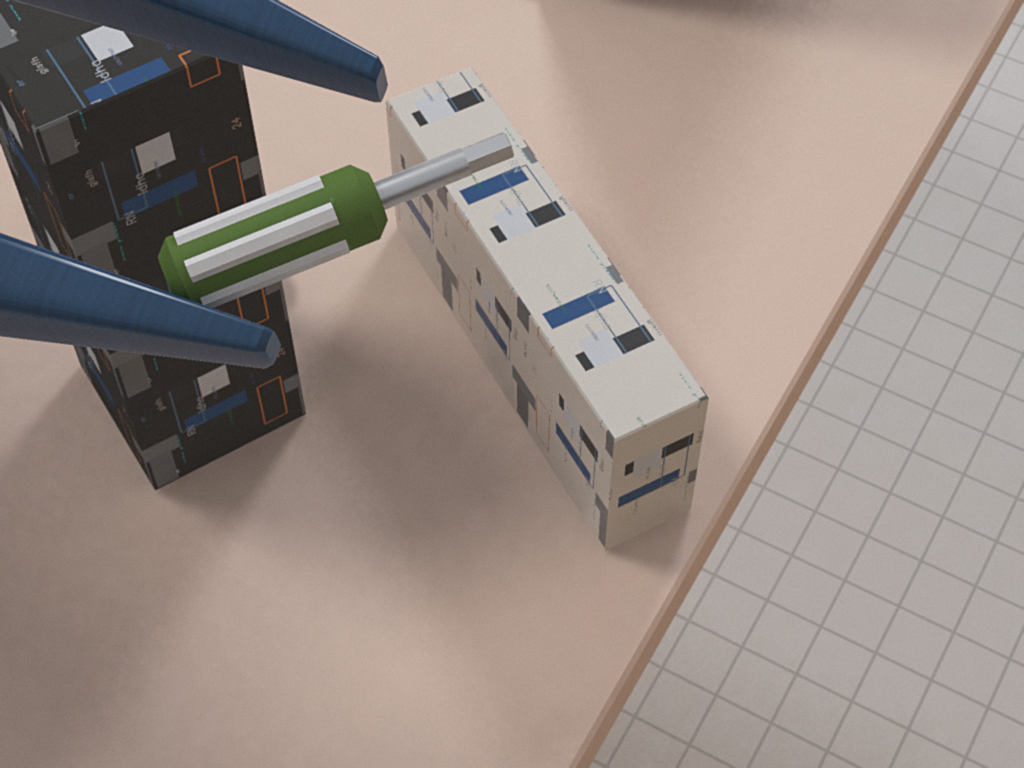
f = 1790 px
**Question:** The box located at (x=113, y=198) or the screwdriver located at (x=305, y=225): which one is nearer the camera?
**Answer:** the screwdriver

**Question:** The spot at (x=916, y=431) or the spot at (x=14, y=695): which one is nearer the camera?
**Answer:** the spot at (x=14, y=695)

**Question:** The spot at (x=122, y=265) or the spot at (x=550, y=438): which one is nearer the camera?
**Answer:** the spot at (x=122, y=265)

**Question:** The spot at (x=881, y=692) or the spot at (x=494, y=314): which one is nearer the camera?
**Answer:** the spot at (x=494, y=314)

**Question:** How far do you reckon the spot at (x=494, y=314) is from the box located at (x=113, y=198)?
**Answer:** 17.6 cm

